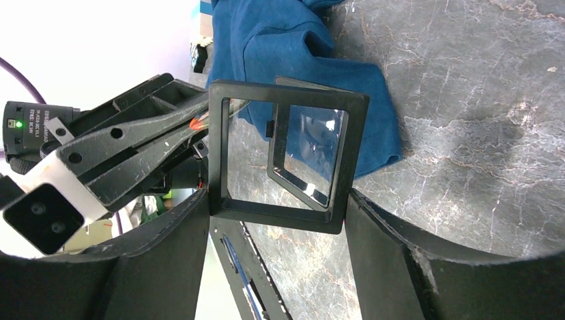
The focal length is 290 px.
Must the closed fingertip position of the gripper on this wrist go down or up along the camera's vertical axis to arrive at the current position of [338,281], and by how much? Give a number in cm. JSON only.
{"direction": "down", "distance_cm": 9.0}

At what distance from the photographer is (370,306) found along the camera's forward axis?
0.094 m

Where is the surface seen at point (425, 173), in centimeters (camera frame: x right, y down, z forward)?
(9.2, 0.8, 18.3)

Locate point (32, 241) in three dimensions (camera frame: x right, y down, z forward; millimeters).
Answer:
(-161, 52, 185)

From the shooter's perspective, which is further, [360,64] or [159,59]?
[159,59]

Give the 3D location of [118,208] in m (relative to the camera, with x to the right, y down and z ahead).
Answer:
(-0.126, 0.037, 0.221)

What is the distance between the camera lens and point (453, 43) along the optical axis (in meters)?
0.168

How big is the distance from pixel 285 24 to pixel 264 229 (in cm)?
23.9

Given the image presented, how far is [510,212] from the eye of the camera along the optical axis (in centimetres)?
14.5

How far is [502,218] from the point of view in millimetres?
148

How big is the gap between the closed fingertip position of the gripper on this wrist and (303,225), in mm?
21

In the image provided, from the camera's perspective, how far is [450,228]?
0.171 meters

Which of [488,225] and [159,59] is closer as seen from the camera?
[488,225]

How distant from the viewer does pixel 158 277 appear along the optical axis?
0.242 feet

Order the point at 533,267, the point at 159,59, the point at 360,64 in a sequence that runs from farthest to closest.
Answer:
the point at 159,59, the point at 360,64, the point at 533,267

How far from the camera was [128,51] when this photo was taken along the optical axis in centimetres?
65.8

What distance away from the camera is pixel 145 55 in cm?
67.8

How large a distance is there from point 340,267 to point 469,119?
0.157 m

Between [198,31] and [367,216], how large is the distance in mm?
510

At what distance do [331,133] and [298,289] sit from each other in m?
0.228

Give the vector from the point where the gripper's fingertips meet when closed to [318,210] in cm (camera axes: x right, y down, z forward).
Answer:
(2.1, 0.9, 0.1)

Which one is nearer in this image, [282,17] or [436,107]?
[436,107]

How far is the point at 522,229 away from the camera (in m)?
0.141

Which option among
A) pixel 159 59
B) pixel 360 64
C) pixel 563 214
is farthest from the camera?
pixel 159 59

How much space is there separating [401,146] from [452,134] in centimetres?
3.5

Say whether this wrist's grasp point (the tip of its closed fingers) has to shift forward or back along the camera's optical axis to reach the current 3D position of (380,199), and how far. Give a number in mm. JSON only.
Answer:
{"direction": "forward", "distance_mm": 64}

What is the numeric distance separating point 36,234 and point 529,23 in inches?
12.11
